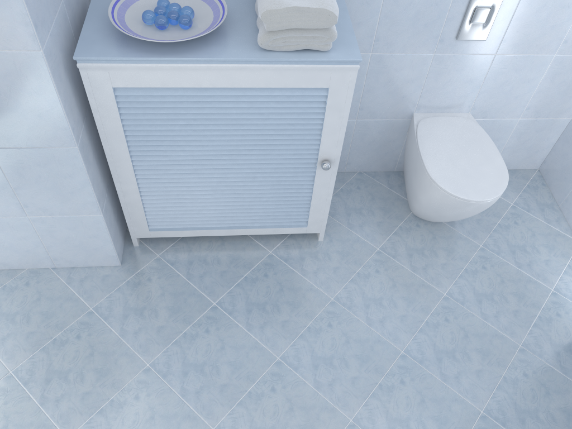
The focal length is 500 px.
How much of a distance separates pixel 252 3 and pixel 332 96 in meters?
0.41

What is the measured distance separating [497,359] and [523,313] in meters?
0.25

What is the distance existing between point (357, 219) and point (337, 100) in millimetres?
810

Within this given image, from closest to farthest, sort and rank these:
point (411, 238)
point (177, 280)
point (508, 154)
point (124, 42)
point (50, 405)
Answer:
point (124, 42) < point (50, 405) < point (177, 280) < point (411, 238) < point (508, 154)

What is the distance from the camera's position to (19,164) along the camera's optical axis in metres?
1.55

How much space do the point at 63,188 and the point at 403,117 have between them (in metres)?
1.41

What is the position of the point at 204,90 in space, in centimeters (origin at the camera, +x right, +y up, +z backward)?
(-25, 38, -151)

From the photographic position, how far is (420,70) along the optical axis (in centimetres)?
200

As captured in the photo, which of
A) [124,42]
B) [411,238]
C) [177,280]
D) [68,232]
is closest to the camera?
[124,42]

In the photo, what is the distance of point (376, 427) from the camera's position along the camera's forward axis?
1.70 m

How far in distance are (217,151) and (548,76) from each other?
1.43 m

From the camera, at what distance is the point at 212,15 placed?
150cm

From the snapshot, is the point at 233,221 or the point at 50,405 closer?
the point at 50,405

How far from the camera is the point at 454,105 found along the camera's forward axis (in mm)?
2164

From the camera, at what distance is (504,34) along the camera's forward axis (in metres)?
1.90

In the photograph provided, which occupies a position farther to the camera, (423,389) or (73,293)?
(73,293)

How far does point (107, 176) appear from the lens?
185cm

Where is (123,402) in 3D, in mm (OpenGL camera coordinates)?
(-555, -643, -1695)

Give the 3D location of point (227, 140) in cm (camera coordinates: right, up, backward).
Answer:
(-20, 25, -167)

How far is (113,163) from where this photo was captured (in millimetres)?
1708

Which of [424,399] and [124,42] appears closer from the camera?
[124,42]

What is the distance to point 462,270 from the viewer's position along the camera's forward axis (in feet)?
6.97

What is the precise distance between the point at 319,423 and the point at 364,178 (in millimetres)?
1183
